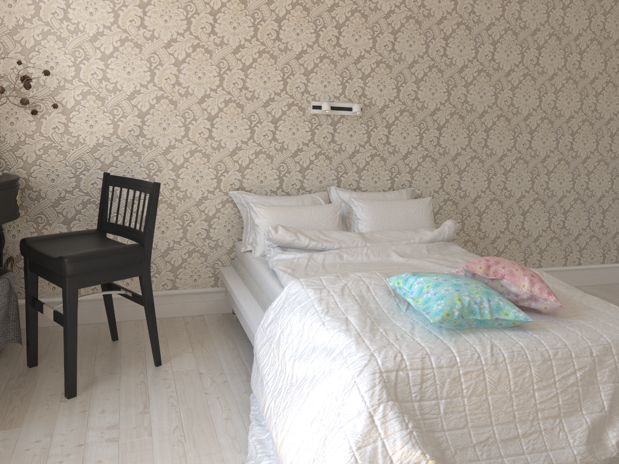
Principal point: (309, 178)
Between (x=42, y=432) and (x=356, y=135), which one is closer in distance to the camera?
(x=42, y=432)

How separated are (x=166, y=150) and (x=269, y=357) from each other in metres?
1.45

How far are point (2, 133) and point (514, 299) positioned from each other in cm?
249

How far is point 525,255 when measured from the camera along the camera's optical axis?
3843 mm

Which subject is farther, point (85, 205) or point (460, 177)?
point (460, 177)

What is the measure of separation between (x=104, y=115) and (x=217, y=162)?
2.12 ft

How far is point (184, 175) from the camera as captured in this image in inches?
118

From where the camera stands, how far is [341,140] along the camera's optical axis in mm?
3273

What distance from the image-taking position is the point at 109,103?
2.82 metres

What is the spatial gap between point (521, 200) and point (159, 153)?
8.17 feet

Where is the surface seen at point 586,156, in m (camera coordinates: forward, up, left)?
(3.92, 0.16, -2.03)

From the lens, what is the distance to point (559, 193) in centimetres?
388

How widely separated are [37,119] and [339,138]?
166 cm

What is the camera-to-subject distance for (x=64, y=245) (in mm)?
2312

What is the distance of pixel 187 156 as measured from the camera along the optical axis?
298 cm

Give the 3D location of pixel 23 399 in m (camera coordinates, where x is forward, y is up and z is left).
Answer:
(2.12, -0.88, 1.14)

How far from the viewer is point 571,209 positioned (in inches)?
155

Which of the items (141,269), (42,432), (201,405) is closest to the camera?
(42,432)

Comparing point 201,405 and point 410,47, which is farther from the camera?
point 410,47

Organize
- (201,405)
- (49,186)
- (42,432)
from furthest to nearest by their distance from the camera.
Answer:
(49,186)
(201,405)
(42,432)

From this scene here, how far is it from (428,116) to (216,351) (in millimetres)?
1938

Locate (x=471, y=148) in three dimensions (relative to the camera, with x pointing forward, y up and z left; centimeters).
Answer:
(359, 20, -109)

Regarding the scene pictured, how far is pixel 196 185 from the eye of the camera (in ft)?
9.90
